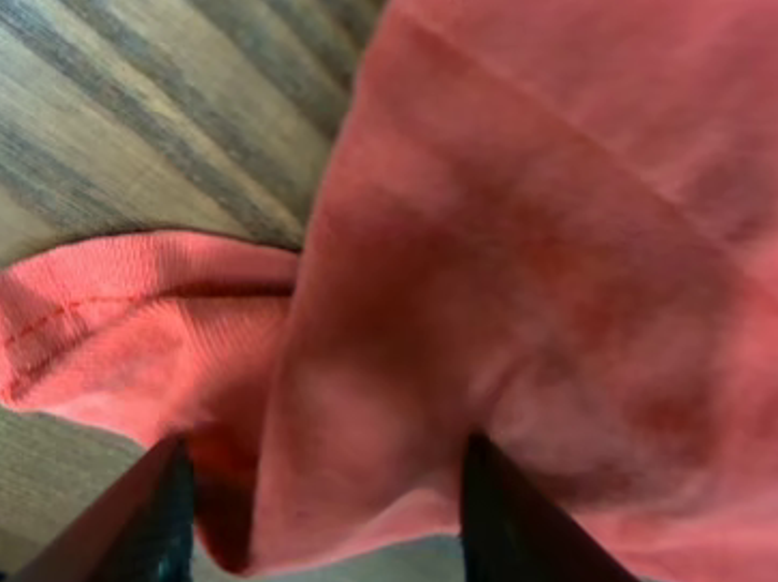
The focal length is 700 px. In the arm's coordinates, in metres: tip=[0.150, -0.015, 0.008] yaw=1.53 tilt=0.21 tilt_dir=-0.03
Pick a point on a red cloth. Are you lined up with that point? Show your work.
Red cloth: pixel (658, 265)
Where the gripper would land: (325, 467)
Offset right in the picture ≈ 0.044 m
Offset up in the picture ≈ 0.025 m
Picture right, in the arm's axes = (cos(yaw), sin(yaw)) = (cos(1.53), sin(1.53)) = (0.041, 0.999)
Picture up, in the arm's axes = (-sin(yaw), cos(yaw)) = (-0.999, 0.041)
Move = offset right × picture right + offset up × picture up = 0.044 × (0.041, 0.999) + 0.025 × (-0.999, 0.041) = (-0.023, 0.045) m
New position = tip + move = (0.150, -0.015) + (-0.023, 0.045) = (0.127, 0.030) m
Length of the move = √((-0.023)² + 0.045²) = 0.051 m
Lined up (within 0.02 m)? 0.051 ≥ 0.02, so no
